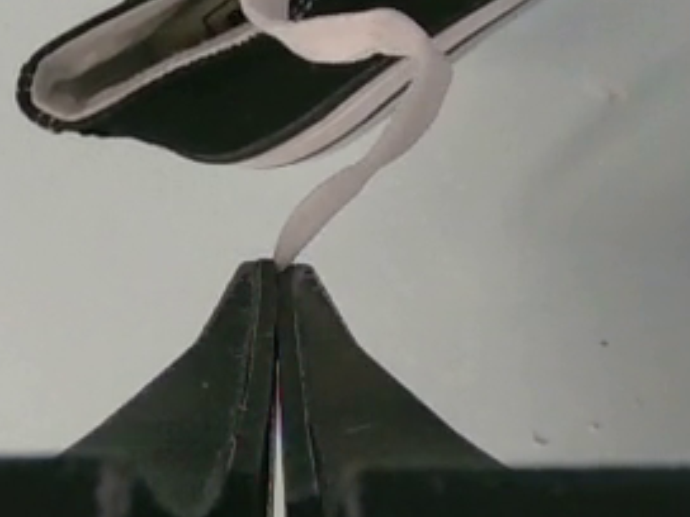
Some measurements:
Estimate depth: the point at (386, 244). -> The point at (386, 244) sits 25.1 cm from the camera.
Could you estimate how far the point at (361, 135) is from the camera? -> The estimated depth of the point at (361, 135) from the camera is 24.9 cm.
Which has the larger distance to the camera, the point at (183, 257) or the point at (564, 447)? -> Comparing the point at (564, 447) and the point at (183, 257), the more distant object is the point at (183, 257).
Can you tell how far the point at (645, 204) is from the camera? -> The camera's distance to the point at (645, 204) comes out to 22.6 cm.
Please estimate how far the point at (386, 244) lies from the point at (348, 148). -> The point at (348, 148) lies at a distance from the point at (386, 244) of about 2.6 cm.
Does the point at (348, 148) lie beyond 60 cm of the camera? -> no
Tell me the distance from the camera to the point at (566, 328). -> The point at (566, 328) is at a depth of 23.6 cm.
distance from the point at (566, 328) to the point at (361, 135)? -> The segment joining the point at (566, 328) and the point at (361, 135) has a length of 6.8 cm.
